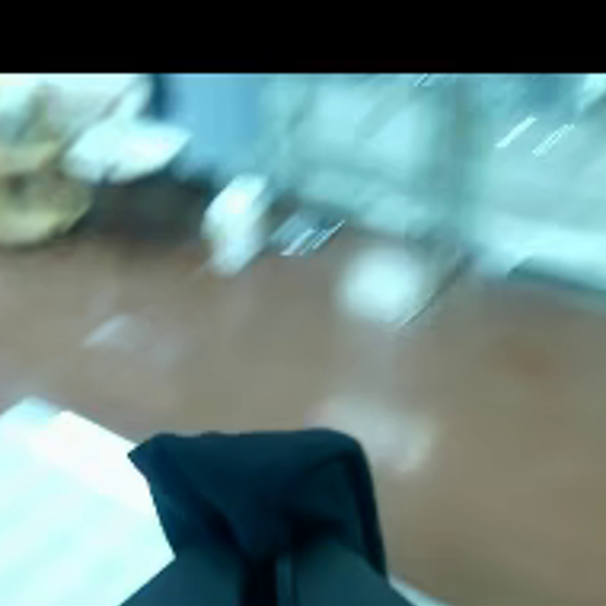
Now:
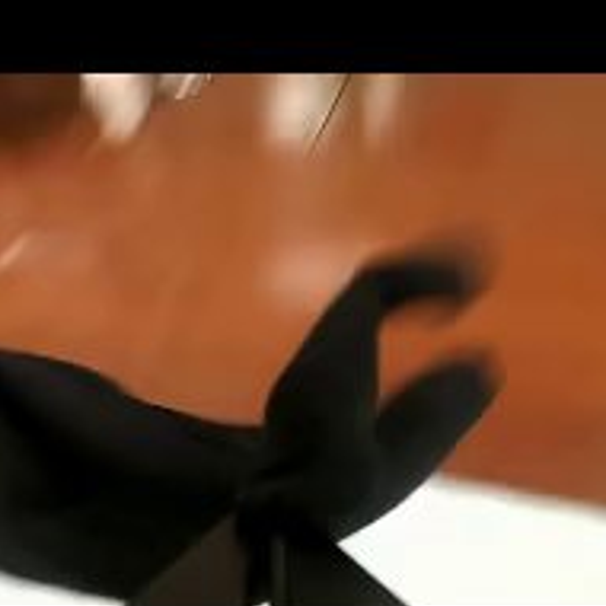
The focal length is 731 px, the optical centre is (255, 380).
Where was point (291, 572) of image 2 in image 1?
on the gripper
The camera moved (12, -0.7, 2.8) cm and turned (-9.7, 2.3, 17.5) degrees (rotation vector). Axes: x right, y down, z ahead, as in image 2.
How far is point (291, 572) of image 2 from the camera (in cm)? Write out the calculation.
Same point in image 1: it moves with the camera, so can't triangulate
Depth: about 15.4 cm
